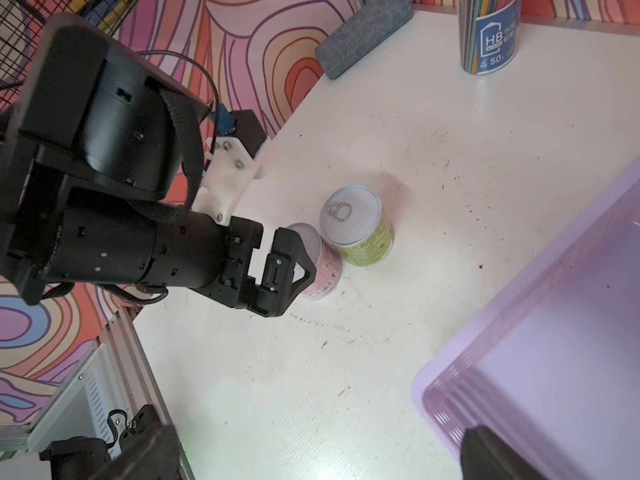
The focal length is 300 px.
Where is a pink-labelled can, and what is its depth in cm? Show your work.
Position in the image: (322, 253)
Opposite edges: (310, 224), (326, 296)
Size in the image = √((326 − 310)² + (296 − 224)²) = 74 px
True size ≈ 8.7 cm
Depth = focal length × true size ÷ size in the image = 300 × 8.7 ÷ 74 = 35.3 cm
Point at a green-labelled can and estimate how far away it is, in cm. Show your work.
Position in the image: (355, 223)
Opposite edges: (330, 196), (387, 253)
Size in the image = √((387 − 330)² + (253 − 196)²) = 81 px
True size ≈ 9.4 cm
Depth = focal length × true size ÷ size in the image = 300 × 9.4 ÷ 81 = 34.8 cm
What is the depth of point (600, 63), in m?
0.347
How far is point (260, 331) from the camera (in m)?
0.427
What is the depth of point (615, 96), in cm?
32.8
